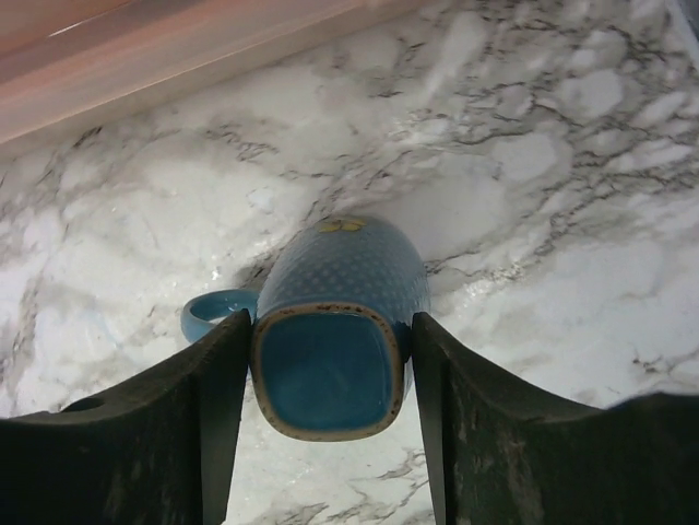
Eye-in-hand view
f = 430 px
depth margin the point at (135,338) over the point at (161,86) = 4 cm
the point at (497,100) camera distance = 21 cm
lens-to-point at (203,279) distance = 25 cm
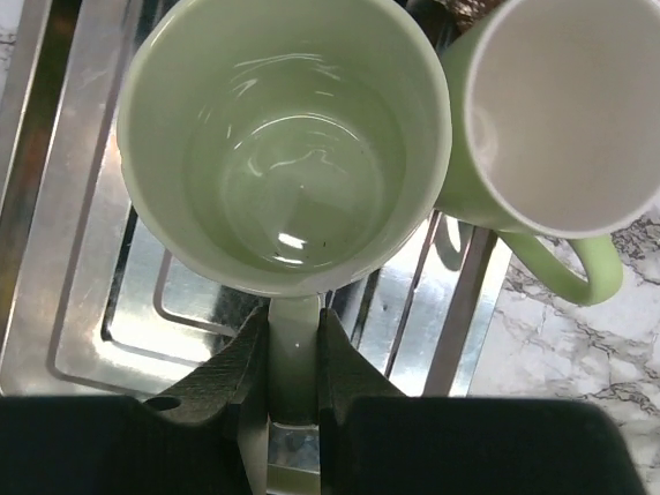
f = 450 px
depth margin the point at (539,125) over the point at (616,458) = 18 cm
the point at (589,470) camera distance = 3 cm
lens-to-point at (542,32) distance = 18 cm
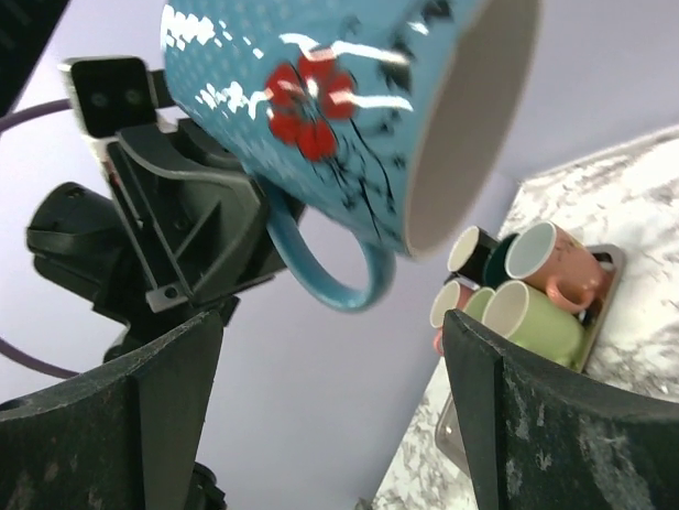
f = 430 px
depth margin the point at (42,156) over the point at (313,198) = 65 cm
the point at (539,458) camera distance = 7 cm
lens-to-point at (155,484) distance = 10 cm
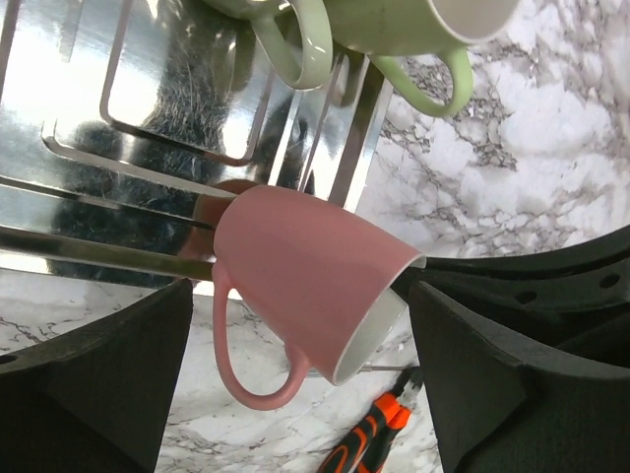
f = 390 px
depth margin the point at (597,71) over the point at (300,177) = 14 cm
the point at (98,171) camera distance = 21 cm
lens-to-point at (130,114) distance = 21 cm
